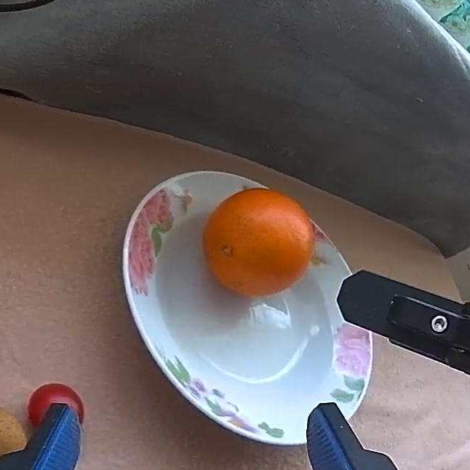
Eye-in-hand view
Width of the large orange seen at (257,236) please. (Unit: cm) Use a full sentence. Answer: From the image, the width of the large orange seen at (257,236) is estimated at 6.4 cm.
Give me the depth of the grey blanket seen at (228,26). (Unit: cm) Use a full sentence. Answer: From where the picture was taken, the grey blanket seen at (228,26) is about 21.6 cm away.
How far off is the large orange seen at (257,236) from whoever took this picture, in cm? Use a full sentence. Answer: The z-distance from the camera to the large orange seen at (257,236) is 23.9 cm.
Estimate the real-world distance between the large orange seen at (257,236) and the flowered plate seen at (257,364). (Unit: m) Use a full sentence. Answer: The actual distance between the large orange seen at (257,236) and the flowered plate seen at (257,364) is close to 0.079 m.
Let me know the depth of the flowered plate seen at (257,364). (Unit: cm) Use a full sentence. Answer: The camera sees the flowered plate seen at (257,364) at a depth of 26.8 cm.
